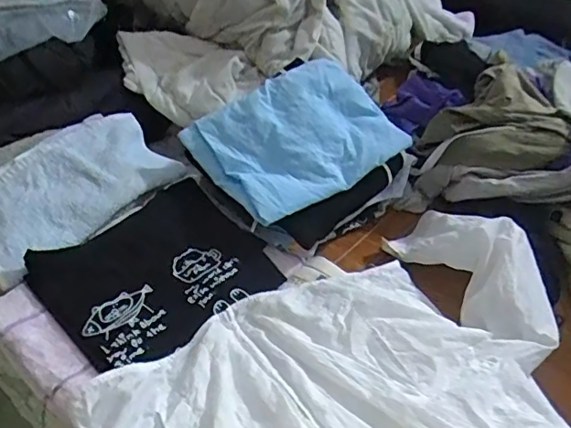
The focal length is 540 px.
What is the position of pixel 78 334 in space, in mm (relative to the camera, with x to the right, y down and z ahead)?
(-238, 138, 616)

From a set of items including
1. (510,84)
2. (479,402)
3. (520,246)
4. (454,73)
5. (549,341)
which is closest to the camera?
(479,402)

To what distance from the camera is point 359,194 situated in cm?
74.8

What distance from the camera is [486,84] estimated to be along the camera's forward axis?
80.9cm

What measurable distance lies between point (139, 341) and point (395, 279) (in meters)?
0.317

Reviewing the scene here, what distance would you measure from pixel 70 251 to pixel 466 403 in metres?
0.483

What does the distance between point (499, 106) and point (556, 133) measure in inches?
3.55

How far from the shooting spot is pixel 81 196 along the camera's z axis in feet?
2.413

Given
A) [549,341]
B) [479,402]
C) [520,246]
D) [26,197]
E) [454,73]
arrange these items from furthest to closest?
[454,73], [26,197], [520,246], [549,341], [479,402]

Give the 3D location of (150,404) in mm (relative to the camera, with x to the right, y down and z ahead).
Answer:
(-134, 189, 530)

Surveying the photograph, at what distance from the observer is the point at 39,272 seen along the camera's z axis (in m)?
0.638

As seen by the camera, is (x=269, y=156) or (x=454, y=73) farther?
(x=454, y=73)

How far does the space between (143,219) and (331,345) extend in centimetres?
30.0

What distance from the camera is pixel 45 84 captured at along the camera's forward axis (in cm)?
81.6

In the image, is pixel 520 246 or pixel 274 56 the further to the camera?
pixel 274 56

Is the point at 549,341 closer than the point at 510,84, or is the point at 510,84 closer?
the point at 549,341

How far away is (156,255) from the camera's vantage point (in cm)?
68.6

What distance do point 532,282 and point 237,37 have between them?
60.2 centimetres

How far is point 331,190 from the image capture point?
71.7 centimetres

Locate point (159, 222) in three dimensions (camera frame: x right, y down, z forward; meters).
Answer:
(-0.167, 0.012, 0.710)

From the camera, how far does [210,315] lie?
634mm

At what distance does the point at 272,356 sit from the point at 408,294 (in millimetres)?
188

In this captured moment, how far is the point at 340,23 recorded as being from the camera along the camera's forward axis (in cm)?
93.1
